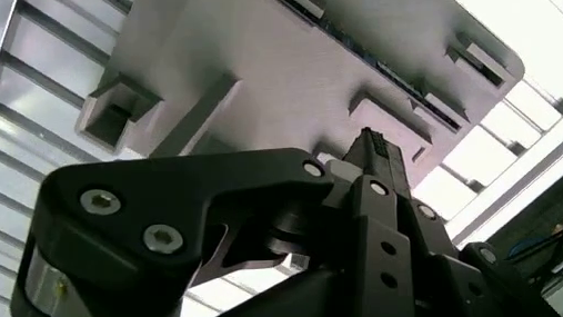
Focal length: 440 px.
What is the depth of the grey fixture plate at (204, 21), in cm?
27.2
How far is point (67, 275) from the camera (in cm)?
7.2
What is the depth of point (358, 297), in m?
0.076
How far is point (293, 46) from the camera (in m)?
0.269
